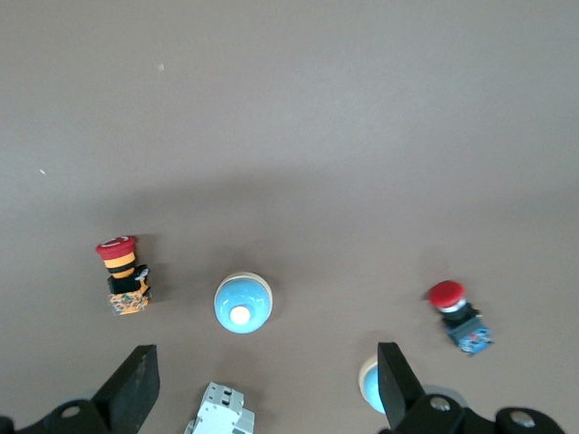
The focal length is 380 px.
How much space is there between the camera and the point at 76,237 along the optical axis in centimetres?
40.5

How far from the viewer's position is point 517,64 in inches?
15.00

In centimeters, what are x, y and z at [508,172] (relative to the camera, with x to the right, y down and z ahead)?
(23.8, -4.8, 40.1)

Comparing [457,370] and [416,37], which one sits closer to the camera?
[416,37]

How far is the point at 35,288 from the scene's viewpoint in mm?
415

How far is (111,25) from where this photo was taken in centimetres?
36.8

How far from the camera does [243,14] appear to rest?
1.209ft

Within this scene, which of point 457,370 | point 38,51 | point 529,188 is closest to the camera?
point 38,51

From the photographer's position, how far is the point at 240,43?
37.3 centimetres

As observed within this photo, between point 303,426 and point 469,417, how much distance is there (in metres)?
0.403

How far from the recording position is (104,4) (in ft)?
1.196

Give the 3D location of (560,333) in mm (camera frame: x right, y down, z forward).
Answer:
(320, 138, 436)

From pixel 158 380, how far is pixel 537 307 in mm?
443

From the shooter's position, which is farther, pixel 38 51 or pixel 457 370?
pixel 457 370

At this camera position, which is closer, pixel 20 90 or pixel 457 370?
pixel 20 90

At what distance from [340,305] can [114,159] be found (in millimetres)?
293

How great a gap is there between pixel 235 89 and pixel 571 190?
1.250ft

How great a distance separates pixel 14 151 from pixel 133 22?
0.182 meters

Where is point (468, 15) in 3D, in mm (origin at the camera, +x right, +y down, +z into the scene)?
(181, -203, 372)

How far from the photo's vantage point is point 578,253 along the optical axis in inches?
16.48

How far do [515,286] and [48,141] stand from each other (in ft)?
1.757

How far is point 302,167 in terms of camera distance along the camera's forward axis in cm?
39.7

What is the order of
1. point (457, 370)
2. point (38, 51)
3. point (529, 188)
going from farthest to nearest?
point (457, 370), point (529, 188), point (38, 51)
